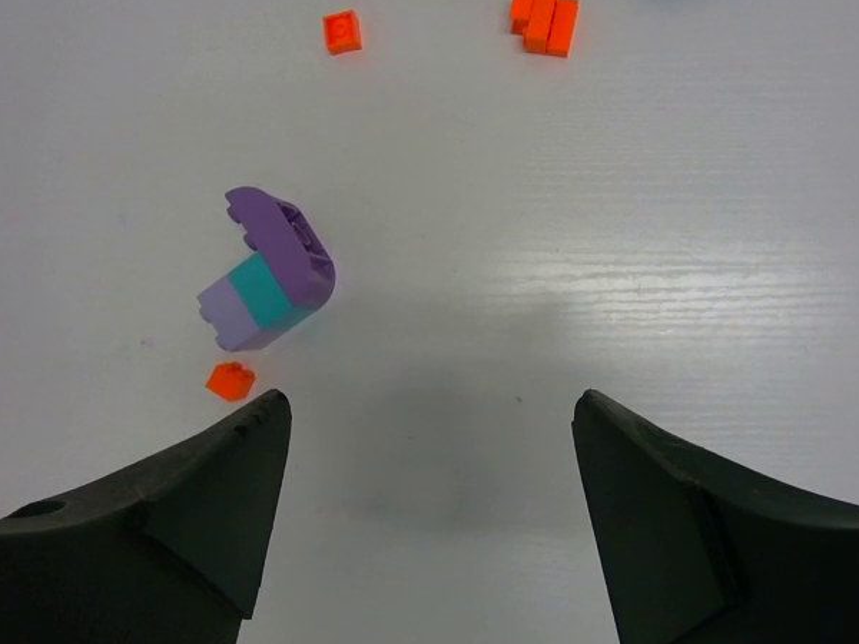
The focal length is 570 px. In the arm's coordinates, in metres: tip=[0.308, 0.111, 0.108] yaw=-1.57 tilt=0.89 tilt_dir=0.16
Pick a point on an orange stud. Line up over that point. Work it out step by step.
Orange stud: at (340, 26)
Going straight down, the gripper lands at: (483, 373)
Offset right in the image ~ -0.067 m
Offset up in the image ~ 0.171 m
Image right, in the arm's axes = (cos(yaw), sin(yaw)) = (cos(-1.57), sin(-1.57)) = (0.001, -1.000)
Image up, in the arm's axes = (-sin(yaw), cos(yaw)) = (1.000, 0.001)
Move = offset right * image right + offset up * image up = -0.067 * (0.001, -1.000) + 0.171 * (1.000, 0.001) = (0.171, 0.067) m
Target = tip + move = (0.308, 0.111) + (0.171, 0.067) = (0.479, 0.178) m
Length of the move = sqrt(0.171**2 + 0.067**2) = 0.184 m
Lined up already (within 0.02 m)? 0.184 >= 0.02, so no
